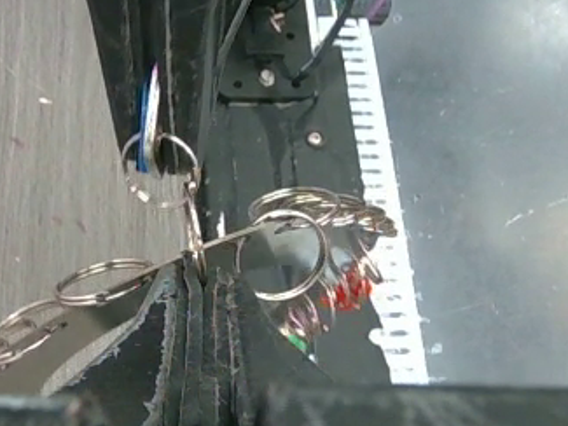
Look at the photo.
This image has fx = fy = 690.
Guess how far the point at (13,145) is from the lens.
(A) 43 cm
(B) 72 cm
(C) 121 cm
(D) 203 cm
(A)
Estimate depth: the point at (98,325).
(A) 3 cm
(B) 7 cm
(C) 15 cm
(C)
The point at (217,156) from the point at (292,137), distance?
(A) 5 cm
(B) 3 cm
(A)
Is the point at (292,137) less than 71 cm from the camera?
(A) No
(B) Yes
(B)
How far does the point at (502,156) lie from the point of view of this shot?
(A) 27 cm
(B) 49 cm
(B)
